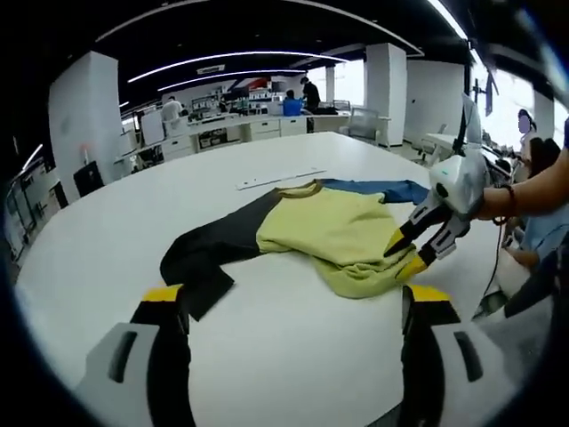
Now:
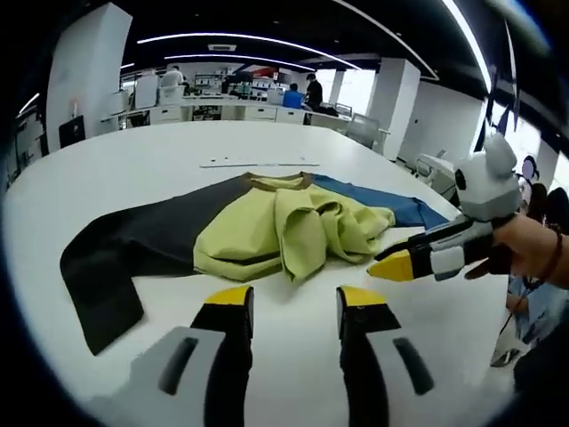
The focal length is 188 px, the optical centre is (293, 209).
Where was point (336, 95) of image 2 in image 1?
[332, 92]
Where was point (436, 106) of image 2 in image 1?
[428, 82]
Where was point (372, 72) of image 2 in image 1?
[361, 61]
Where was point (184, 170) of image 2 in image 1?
[227, 194]
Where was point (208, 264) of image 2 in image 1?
[268, 247]
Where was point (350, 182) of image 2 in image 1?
[353, 179]
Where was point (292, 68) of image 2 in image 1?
[284, 74]
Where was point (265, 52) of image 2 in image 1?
[254, 65]
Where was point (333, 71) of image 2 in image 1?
[323, 68]
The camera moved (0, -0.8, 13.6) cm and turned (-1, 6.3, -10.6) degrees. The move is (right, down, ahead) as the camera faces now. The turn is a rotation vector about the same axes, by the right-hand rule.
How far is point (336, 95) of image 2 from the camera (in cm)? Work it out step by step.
In image 1: (332, 92)
Lens distortion: too large to triangulate
Depth by eye ≈ 551.5 cm
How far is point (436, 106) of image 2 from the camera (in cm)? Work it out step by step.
In image 1: (428, 82)
Lens distortion: too large to triangulate
Depth by eye ≈ 323.8 cm
